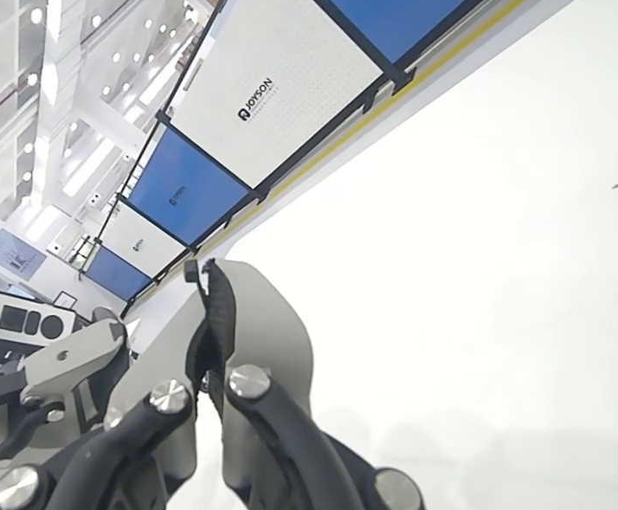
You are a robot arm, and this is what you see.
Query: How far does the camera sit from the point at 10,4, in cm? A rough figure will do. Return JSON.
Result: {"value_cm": 553}
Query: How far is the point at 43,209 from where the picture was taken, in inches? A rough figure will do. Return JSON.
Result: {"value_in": 232}
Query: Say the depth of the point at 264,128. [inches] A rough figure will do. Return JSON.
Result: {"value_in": 113}
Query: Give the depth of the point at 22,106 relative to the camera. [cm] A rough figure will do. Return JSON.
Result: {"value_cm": 608}
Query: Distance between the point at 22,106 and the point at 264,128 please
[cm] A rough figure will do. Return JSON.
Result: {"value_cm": 587}
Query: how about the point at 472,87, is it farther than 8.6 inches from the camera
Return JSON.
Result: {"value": true}
